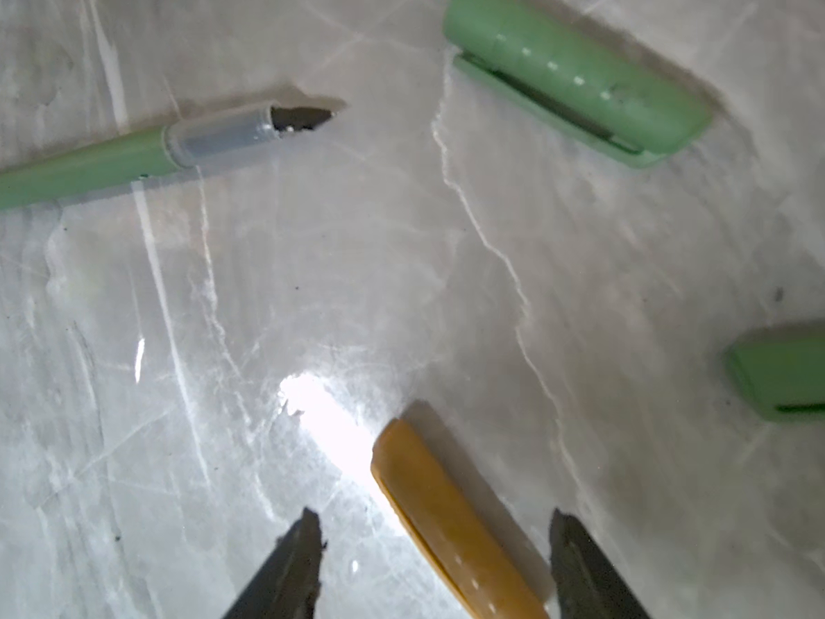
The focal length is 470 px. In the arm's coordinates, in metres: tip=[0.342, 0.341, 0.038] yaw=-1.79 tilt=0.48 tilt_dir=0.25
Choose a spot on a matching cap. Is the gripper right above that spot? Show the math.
Matching cap: at (461, 538)
Where the gripper would land: (441, 503)
Offset right in the image ≈ 0.005 m
Offset up in the image ≈ -0.007 m
Image right, in the arm's axes = (cos(yaw), sin(yaw)) = (cos(-1.79), sin(-1.79)) = (-0.217, -0.976)
Image up, in the arm's axes = (-sin(yaw), cos(yaw)) = (0.976, -0.217)
Move = offset right * image right + offset up * image up = 0.005 * (-0.217, -0.976) + (-0.007) * (0.976, -0.217) = (-0.008, -0.003) m
Target = tip + move = (0.342, 0.341) + (-0.008, -0.003) = (0.334, 0.338) m
Length of the move = sqrt((-0.008)^2 + (-0.003)^2) = 0.009 m
Lined up (within 0.02 m)? 0.009 < 0.02, so yes
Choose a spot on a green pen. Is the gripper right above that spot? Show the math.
Green pen: at (126, 159)
Where the gripper would land: (441, 503)
Offset right in the image ≈ -0.084 m
Offset up in the image ≈ 0.080 m
Image right, in the arm's axes = (cos(yaw), sin(yaw)) = (cos(-1.79), sin(-1.79)) = (-0.217, -0.976)
Image up, in the arm's axes = (-sin(yaw), cos(yaw)) = (0.976, -0.217)
Move = offset right * image right + offset up * image up = -0.084 * (-0.217, -0.976) + 0.080 * (0.976, -0.217) = (0.096, 0.065) m
Target = tip + move = (0.342, 0.341) + (0.096, 0.065) = (0.438, 0.406) m
Length of the move = sqrt(0.096^2 + 0.065^2) = 0.116 m
Lined up (within 0.02 m)? 0.116 >= 0.02, so no
